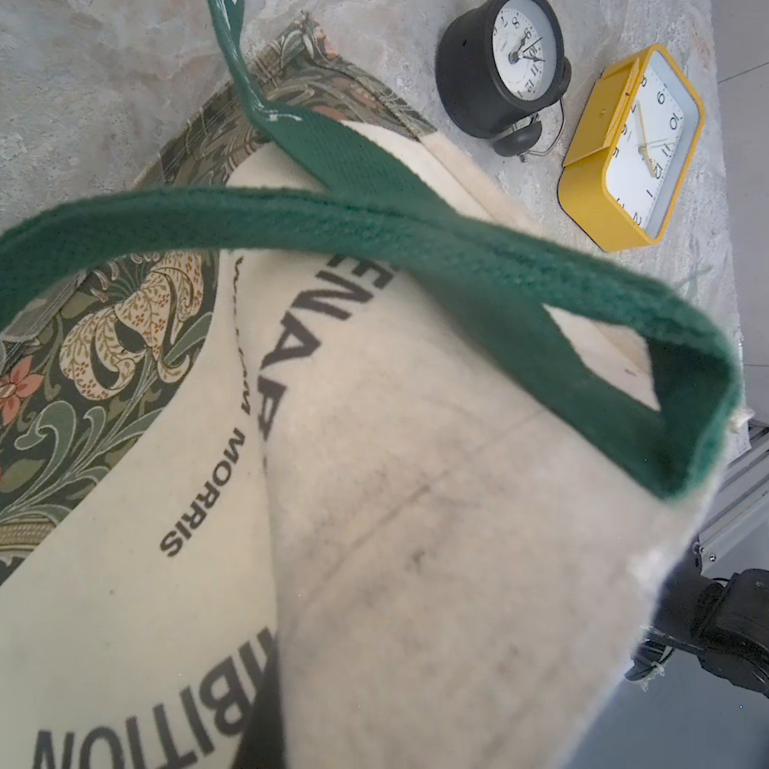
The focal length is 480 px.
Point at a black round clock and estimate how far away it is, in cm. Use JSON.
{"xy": [502, 52], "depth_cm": 36.9}
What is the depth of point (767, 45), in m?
0.566
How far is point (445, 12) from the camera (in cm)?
37.7
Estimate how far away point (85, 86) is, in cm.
27.3
